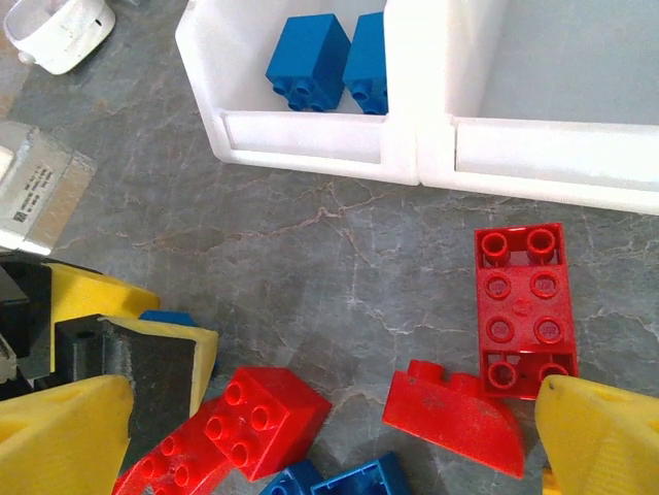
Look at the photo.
**A caption banner slides in from one edge of the photo. From which edge, bottom or top, must it come to cover the red lego at 449,413 before the blue lego at 307,64?**
bottom

**After turning this image a quarter turn counterclockwise, is the red lego at 449,413 above or below the blue lego at 307,64?**
above

**Suppose the blue lego at 307,64 slid a tiny bit left within the picture. Would its on-screen distance from the red lego at 449,413 grow?**
yes

**If the blue brick at 381,476 is pushed straight away from the red studded plastic brick at 264,425, which way does the blue brick at 381,476 slide in the image, left or right?**
right

